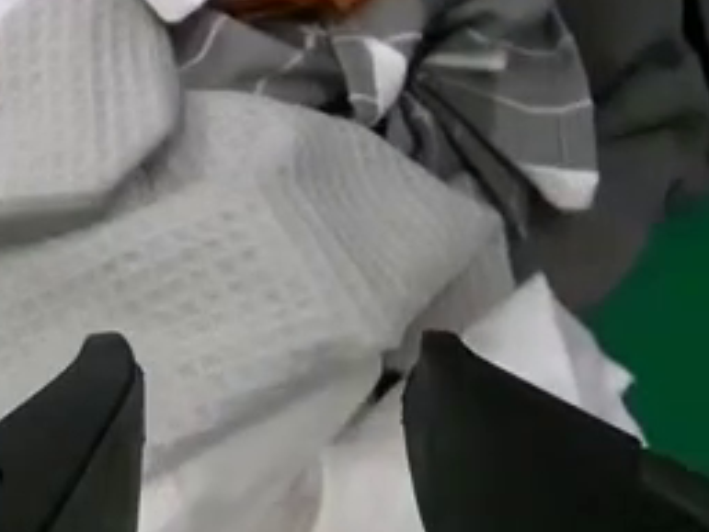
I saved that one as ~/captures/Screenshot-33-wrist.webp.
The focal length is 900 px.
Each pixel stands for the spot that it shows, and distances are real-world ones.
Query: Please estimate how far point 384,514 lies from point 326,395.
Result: approx. 4.0 centimetres
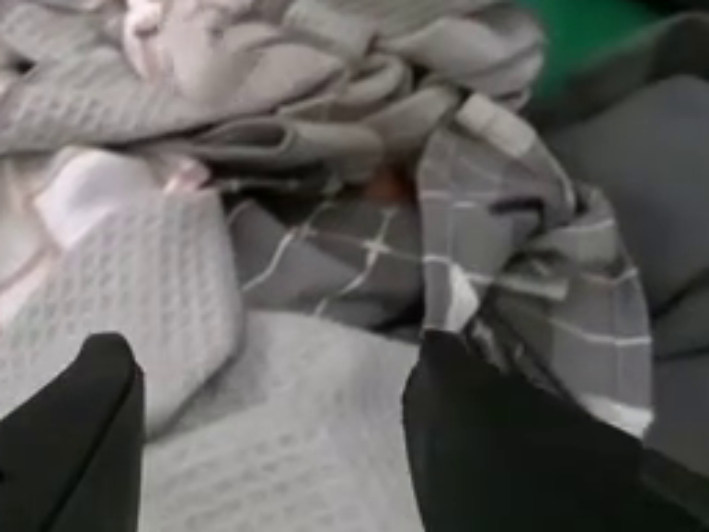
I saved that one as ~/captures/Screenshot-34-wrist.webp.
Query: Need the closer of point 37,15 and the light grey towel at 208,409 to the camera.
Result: the light grey towel at 208,409
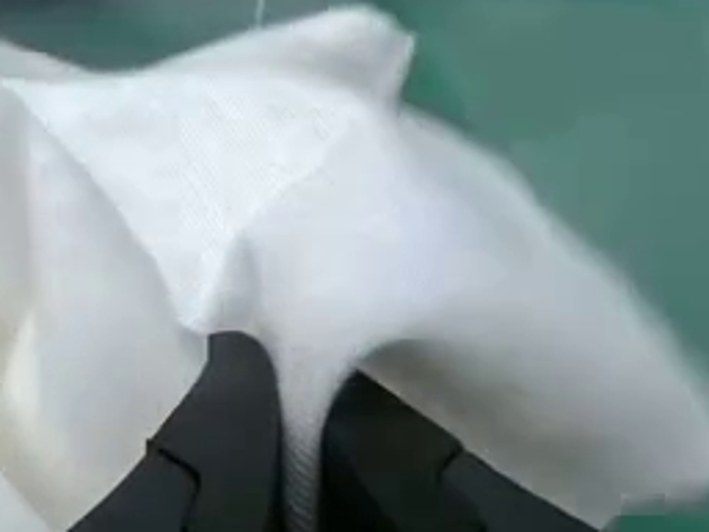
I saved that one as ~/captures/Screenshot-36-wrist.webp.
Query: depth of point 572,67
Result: approx. 31.3 centimetres
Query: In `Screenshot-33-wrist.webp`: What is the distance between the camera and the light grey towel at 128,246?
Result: approx. 25.9 centimetres
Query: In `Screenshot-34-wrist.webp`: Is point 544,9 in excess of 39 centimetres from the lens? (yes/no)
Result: yes
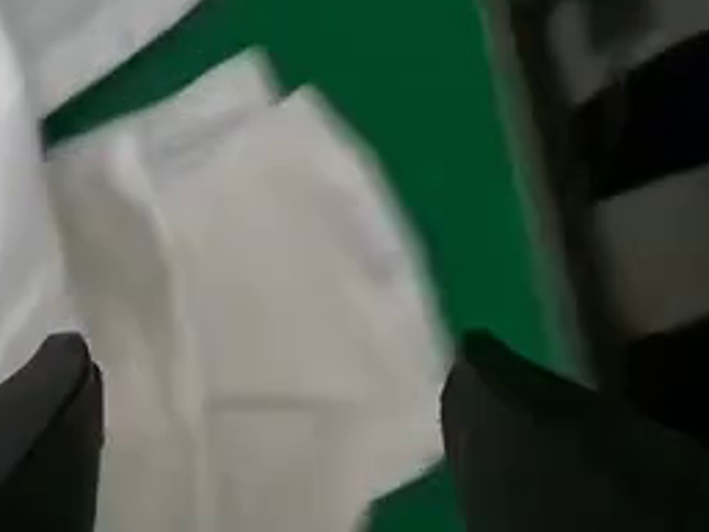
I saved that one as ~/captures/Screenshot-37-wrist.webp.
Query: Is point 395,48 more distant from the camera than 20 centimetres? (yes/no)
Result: yes
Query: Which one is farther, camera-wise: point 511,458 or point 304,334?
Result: point 304,334
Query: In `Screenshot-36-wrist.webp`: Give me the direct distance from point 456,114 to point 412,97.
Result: approx. 1.5 centimetres
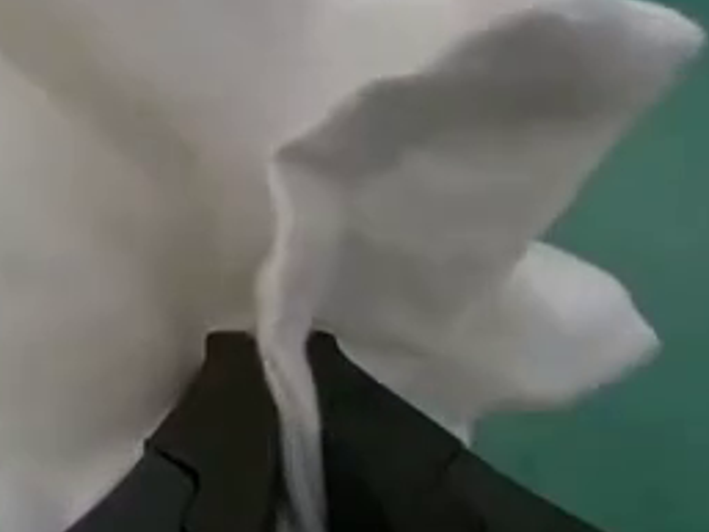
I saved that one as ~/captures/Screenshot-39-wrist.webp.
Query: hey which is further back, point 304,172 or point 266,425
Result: point 304,172
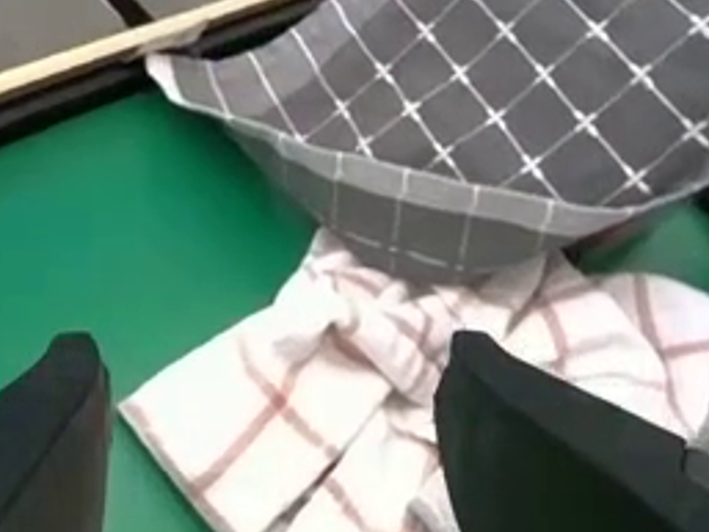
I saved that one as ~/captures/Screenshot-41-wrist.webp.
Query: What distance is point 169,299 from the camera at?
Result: approx. 45.1 centimetres
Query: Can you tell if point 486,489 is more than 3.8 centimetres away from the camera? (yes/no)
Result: yes
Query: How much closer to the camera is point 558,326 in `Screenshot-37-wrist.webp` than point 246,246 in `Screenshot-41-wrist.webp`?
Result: 20.1 centimetres
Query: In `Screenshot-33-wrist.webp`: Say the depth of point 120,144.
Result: approx. 26.5 centimetres
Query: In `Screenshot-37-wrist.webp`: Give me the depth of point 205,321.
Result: approx. 22.4 centimetres
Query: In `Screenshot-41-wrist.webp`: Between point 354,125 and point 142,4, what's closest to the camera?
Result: point 354,125
